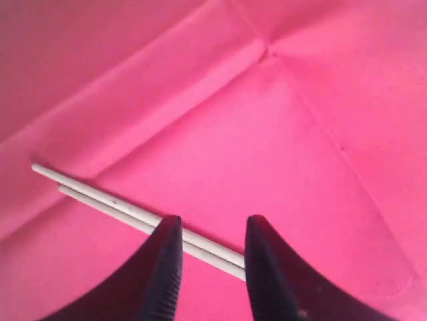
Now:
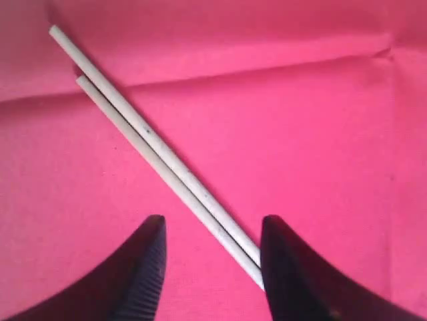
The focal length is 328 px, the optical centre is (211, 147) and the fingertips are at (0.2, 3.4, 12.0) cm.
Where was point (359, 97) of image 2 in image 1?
[266, 100]
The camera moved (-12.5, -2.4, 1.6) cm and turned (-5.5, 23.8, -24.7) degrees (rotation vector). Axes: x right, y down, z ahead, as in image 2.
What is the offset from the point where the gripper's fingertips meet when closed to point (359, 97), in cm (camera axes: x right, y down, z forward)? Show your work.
In image 1: (266, 100)
Lens distortion: small
Without the rotation = (266, 100) rotated by (5.5, -23.8, 24.7) degrees = (154, 66)
Disparity in x = 154 - 359 = -205 px
Pixels from centre = 154 - 211 = -57 px
Depth = (focal length * move right - pixels from centre * move ahead) / disparity = (328 * (-12.5) - (-57) * 1.6) / (-205) = (-4100 - (-91.2)) / (-205) = -4008.8 / (-205) = 19.6 cm
Right of the camera = (x - centre x) * depth / focal length = (359 - 211) * 19.6 / 328 = 8.8 cm
Down from the camera = (y - centre y) * depth / focal length = (97 - 147) * 19.6 / 328 = -3.0 cm
From the fingertips = (right, down, depth) - fingertips = (8.8, -3.0, 19.6) - (0.2, 3.4, 12.0) = (8.6, -6.4, 7.6) cm
Between the fingers? no
